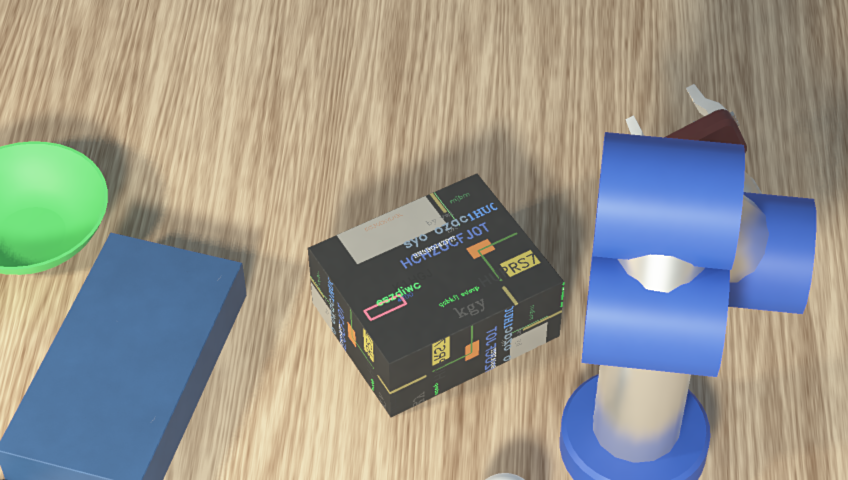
Tell me the width of the box at (435, 293) in the real world.
Options: 20 cm | 10 cm
Answer: 20 cm
